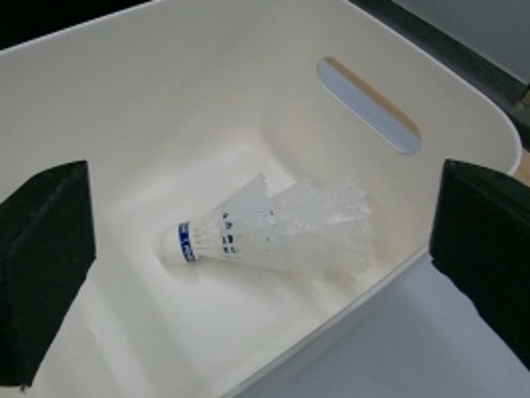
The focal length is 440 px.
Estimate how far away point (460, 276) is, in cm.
9.0
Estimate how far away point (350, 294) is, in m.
0.281
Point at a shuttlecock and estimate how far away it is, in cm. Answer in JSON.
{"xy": [272, 226], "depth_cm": 27.1}
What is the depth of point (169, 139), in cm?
31.8
